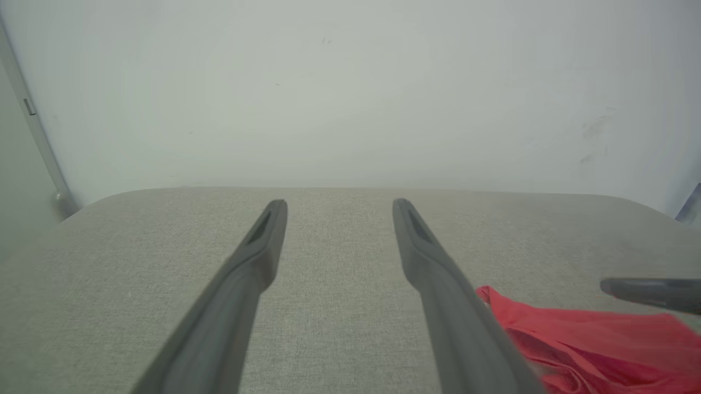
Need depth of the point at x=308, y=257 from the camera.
12.3 inches.
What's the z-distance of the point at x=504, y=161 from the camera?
28.5 inches.
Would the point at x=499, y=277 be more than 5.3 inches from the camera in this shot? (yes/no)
Yes.
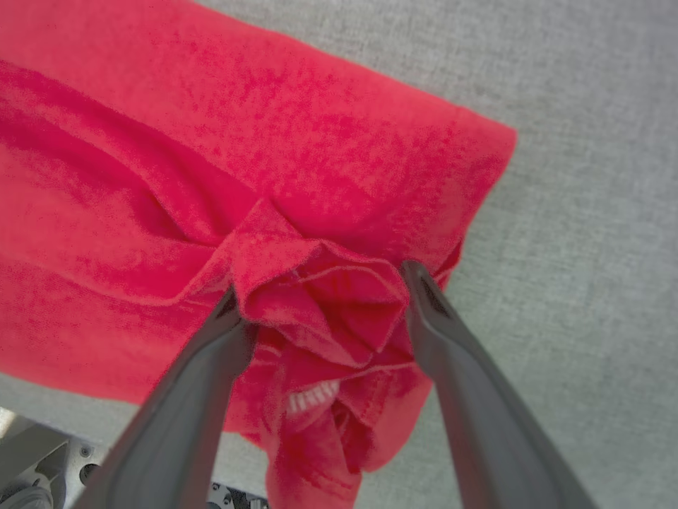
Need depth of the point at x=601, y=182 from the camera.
4.2 inches.
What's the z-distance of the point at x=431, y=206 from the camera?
4.0 inches.
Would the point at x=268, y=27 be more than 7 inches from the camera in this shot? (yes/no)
No.
